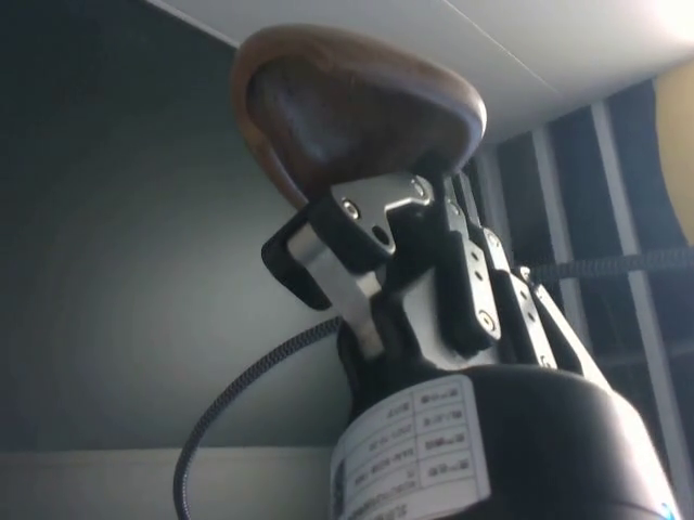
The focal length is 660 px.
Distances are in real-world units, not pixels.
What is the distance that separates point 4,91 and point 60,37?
17.2 cm

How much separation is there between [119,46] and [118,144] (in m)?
0.21

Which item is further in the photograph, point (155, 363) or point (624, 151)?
point (624, 151)

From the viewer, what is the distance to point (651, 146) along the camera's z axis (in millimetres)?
1800

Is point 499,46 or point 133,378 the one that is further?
point 499,46

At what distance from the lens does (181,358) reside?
1.19m

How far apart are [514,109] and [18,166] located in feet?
4.47

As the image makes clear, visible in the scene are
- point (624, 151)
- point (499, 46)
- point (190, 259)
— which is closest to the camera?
point (190, 259)

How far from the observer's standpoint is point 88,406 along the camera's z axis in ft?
3.38

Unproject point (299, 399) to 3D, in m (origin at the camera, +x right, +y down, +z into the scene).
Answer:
(-0.105, 0.271, 1.402)

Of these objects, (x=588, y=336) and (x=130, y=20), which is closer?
(x=130, y=20)

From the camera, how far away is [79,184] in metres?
1.13

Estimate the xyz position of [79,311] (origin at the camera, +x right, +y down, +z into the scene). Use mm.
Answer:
(-432, 64, 1065)

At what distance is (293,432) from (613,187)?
3.799 feet

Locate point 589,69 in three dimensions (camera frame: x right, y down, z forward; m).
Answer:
(0.630, -0.530, 1.743)

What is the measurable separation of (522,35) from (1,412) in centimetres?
133.4

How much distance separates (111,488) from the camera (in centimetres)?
101.5

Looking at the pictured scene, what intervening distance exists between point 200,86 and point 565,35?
86.4 cm

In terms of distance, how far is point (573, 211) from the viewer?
1.99 m

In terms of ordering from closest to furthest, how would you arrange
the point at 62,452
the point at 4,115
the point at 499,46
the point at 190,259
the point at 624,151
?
the point at 62,452 → the point at 4,115 → the point at 190,259 → the point at 499,46 → the point at 624,151

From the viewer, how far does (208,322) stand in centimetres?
125.5

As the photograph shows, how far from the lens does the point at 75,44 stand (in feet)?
3.96

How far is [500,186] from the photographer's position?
217.9 centimetres
